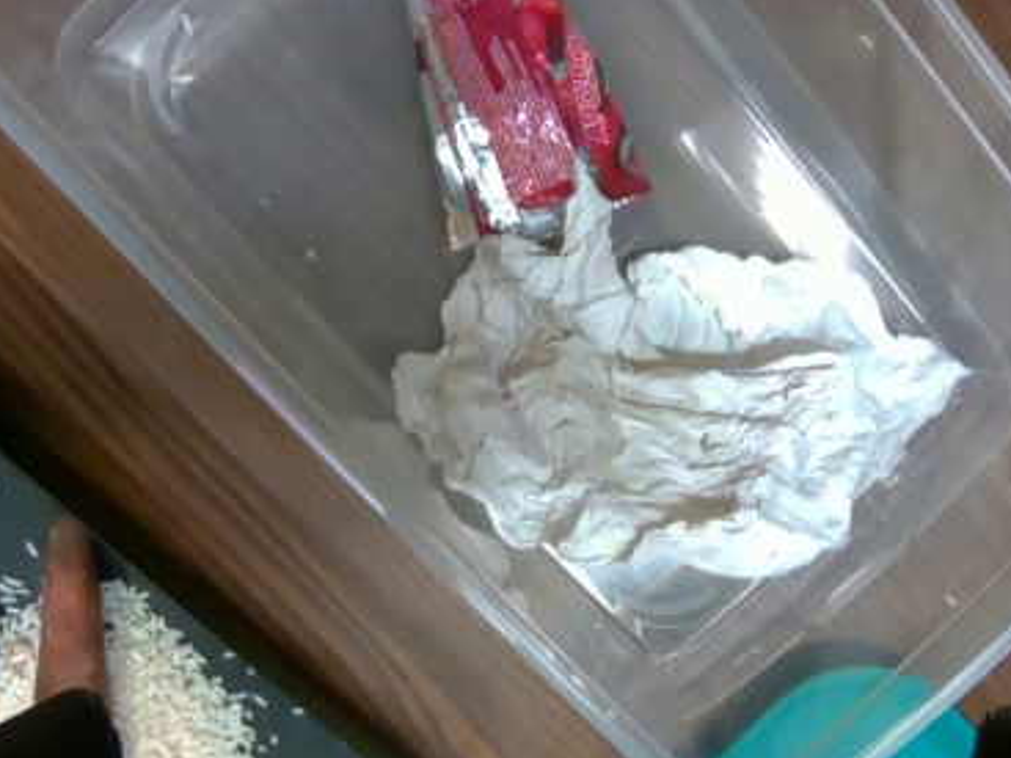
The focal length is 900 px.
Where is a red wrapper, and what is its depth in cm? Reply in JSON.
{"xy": [524, 114], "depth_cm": 27.1}
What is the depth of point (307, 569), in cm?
32.0
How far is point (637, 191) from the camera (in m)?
0.298
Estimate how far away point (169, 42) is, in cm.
28.7
